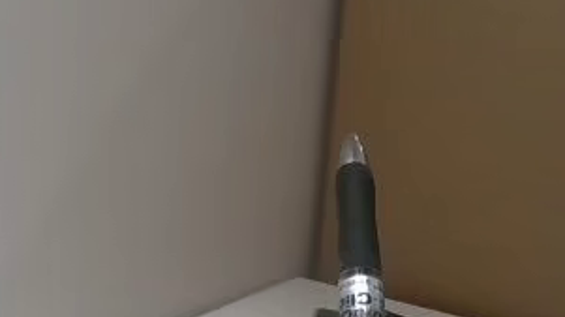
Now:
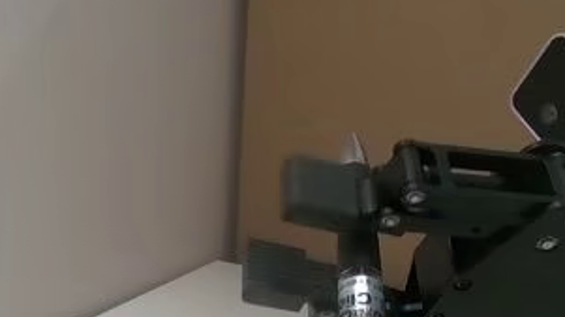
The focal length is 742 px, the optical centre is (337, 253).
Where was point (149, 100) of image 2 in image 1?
[244, 123]
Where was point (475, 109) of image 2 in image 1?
[556, 142]
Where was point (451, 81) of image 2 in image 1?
[533, 114]
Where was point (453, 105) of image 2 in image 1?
[534, 138]
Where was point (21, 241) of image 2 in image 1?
[123, 247]
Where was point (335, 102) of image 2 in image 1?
[419, 130]
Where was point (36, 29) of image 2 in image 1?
[149, 56]
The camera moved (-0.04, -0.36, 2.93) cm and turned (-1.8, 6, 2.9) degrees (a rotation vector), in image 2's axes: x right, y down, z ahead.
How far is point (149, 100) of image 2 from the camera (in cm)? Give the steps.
Same point in image 1: (244, 123)
Lens distortion: small
Without the rotation = (244, 123) rotated by (1.8, -6, -2.9) degrees = (156, 103)
Shift in x = 156 - 149 = 7 px, too small to triangulate
Estimated depth ≈ 65.1 cm
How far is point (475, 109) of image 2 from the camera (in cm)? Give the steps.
Same point in image 1: (556, 142)
Lens distortion: small
Without the rotation = (556, 142) rotated by (1.8, -6, -2.9) degrees = (468, 112)
Shift in x = 468 - 475 = -7 px, too small to triangulate
Estimated depth ≈ 69.5 cm
